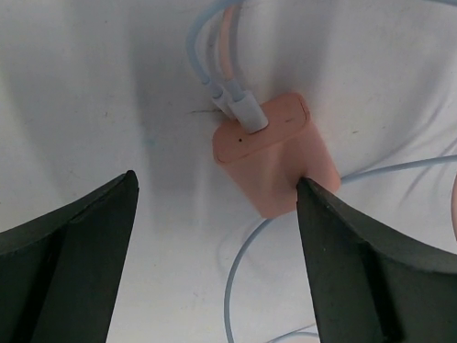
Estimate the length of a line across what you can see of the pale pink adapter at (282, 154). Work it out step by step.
Physical size ≈ 3.8 cm
Endpoints: (232, 178), (320, 137)
Size in the image = √((320 - 232)² + (178 - 137)²) = 97 px
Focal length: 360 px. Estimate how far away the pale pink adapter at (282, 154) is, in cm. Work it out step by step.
Distance = focal length · physical size / size in the image = 360 · 3.8 / 97 = 14.1 cm
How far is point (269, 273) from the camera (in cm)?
24.8
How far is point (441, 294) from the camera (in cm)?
4.9
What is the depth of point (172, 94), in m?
0.15
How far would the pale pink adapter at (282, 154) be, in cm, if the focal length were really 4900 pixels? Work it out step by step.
Distance = focal length · physical size / size in the image = 4900 · 3.8 / 97 = 192.0 cm
